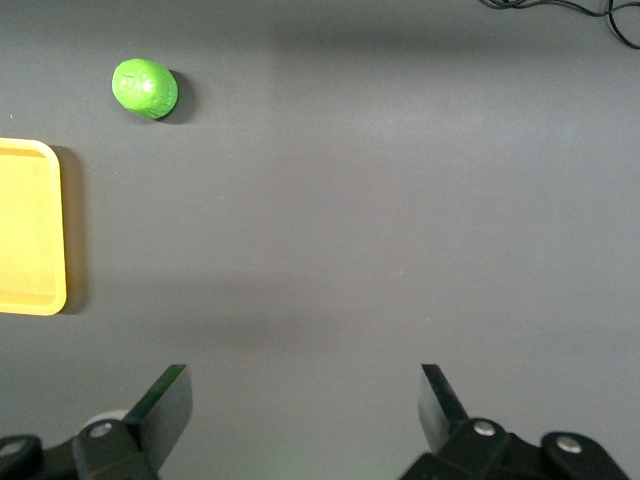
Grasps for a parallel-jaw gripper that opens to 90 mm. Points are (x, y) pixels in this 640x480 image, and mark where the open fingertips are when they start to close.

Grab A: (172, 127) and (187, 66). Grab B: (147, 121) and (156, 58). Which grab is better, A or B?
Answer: B

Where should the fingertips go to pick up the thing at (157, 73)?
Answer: [[135, 120], [155, 55]]

